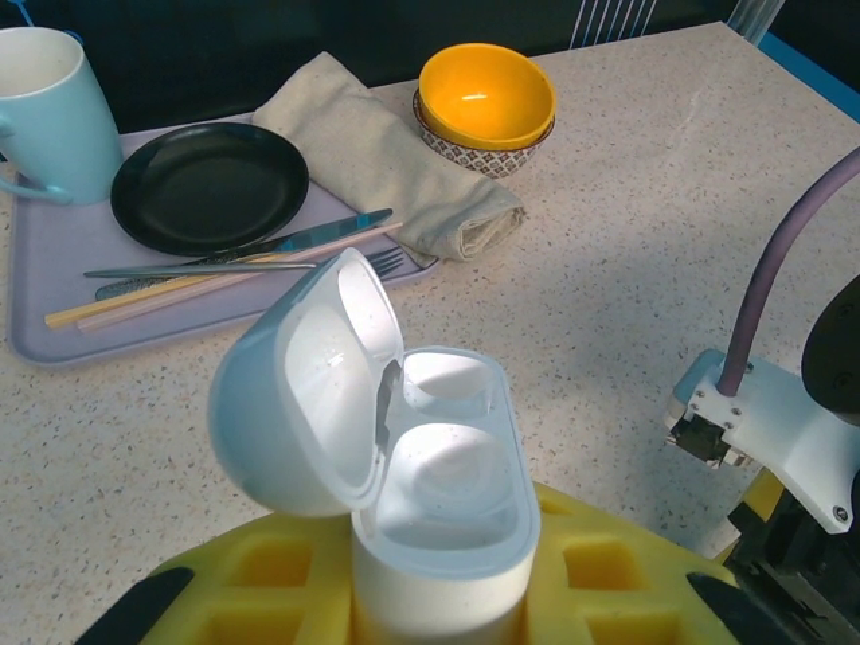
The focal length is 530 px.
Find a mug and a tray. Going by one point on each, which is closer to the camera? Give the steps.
Mug: at (58, 128), depth ~ 35.2 cm
Tray: at (61, 242), depth ~ 39.0 cm
Comparison: 35.2 < 39.0
Closer: mug
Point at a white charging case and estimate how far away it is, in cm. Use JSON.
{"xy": [332, 422], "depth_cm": 6.3}
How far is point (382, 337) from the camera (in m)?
0.09
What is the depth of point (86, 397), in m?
0.33
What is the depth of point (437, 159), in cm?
41.9
